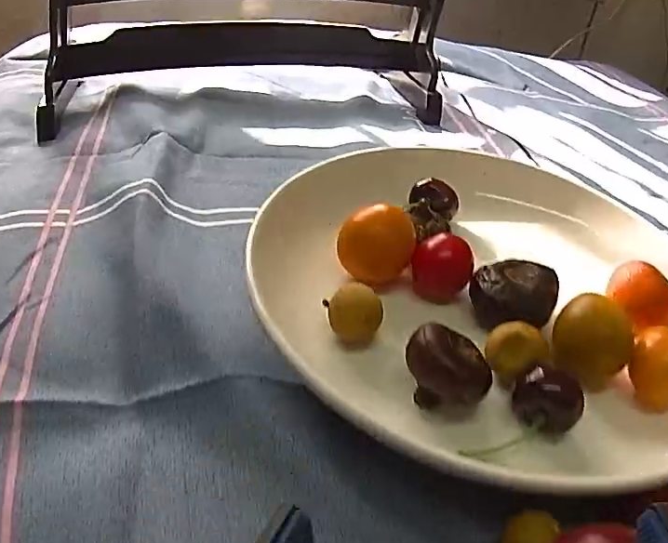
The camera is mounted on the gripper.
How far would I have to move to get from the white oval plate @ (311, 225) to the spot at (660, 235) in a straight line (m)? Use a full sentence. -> Going straight from the white oval plate @ (311, 225) to the spot at (660, 235) covers 0.215m.
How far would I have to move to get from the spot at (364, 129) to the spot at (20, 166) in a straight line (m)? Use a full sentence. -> Going straight from the spot at (364, 129) to the spot at (20, 166) covers 0.278m.
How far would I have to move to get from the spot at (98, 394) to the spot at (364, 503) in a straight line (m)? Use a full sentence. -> Going straight from the spot at (98, 394) to the spot at (364, 503) covers 0.120m.
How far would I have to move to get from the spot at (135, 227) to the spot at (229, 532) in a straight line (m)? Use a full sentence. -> Going straight from the spot at (135, 227) to the spot at (229, 532) covers 0.173m.
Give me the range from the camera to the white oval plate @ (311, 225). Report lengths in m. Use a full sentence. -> The white oval plate @ (311, 225) sits 0.306m from the camera.
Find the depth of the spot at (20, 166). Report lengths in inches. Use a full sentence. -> The spot at (20, 166) appears at a camera distance of 14.7in.
